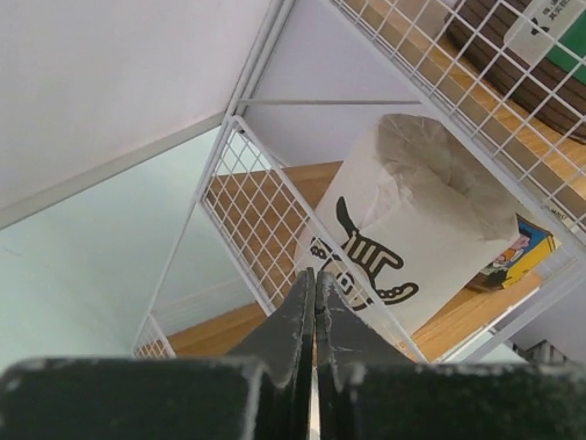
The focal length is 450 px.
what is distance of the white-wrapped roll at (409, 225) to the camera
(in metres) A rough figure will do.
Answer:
0.22m
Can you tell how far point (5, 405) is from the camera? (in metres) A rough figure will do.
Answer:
0.03m
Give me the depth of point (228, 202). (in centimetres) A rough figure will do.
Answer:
33cm
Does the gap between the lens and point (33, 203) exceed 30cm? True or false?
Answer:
true
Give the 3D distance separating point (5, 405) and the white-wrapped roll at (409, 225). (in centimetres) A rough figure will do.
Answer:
20cm
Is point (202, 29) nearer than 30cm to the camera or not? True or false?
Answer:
false
